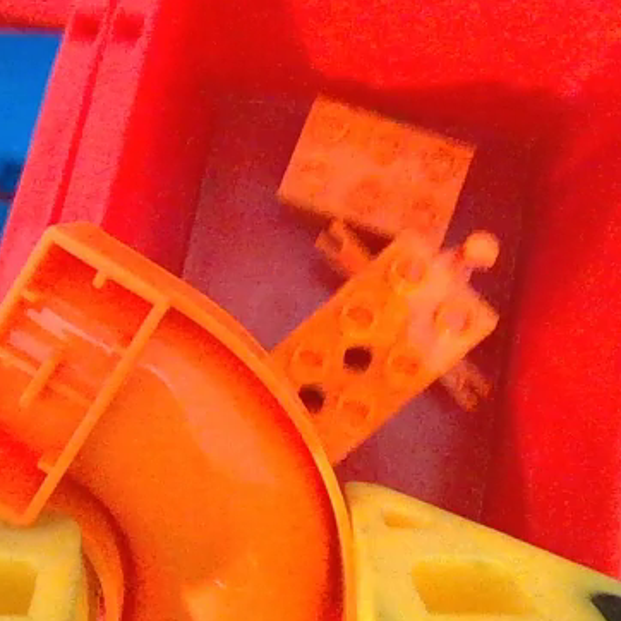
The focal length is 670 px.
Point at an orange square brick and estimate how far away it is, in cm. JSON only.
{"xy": [366, 170], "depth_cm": 18.8}
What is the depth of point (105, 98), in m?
0.139
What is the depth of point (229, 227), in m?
0.209
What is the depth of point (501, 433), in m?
0.181
